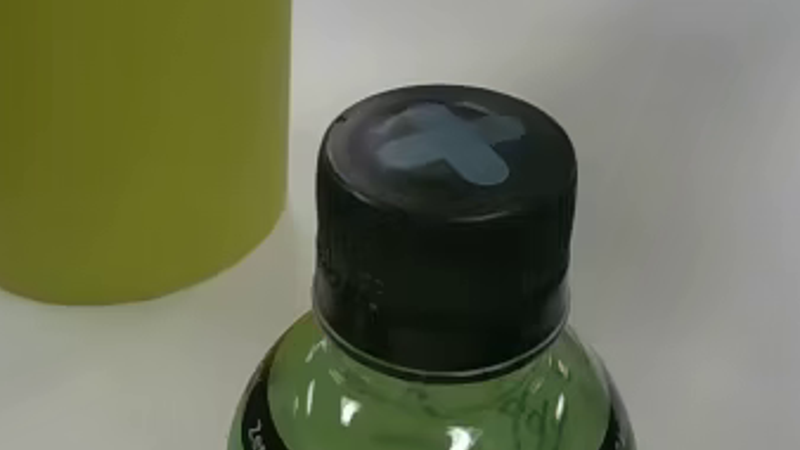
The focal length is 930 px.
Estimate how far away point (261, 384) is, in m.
0.132
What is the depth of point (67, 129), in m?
0.332
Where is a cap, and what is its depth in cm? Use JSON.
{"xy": [429, 230], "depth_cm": 9.8}
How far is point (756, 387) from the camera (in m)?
0.365
